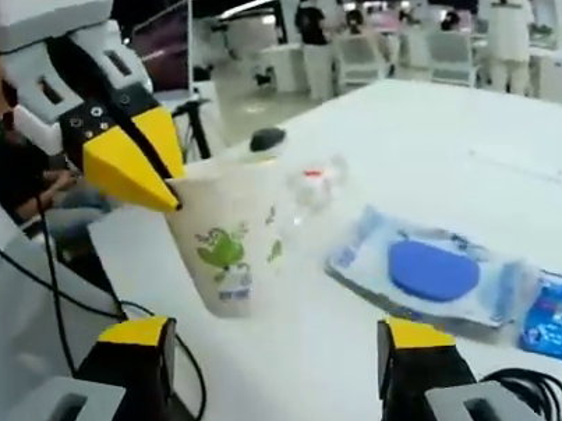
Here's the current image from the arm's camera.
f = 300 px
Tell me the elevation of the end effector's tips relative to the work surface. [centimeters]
About 14.2 centimeters

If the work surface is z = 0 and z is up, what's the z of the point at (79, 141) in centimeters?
About 23.3 centimeters

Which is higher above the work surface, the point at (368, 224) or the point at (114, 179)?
The point at (114, 179)

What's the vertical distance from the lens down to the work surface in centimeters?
About 25.2 centimeters

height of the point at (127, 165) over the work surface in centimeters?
About 21.6 centimeters

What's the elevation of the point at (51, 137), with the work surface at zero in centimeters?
About 23.8 centimeters

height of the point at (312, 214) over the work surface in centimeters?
About 0.0 centimeters

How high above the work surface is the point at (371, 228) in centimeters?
About 2.0 centimeters

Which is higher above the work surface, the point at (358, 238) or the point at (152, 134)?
The point at (152, 134)

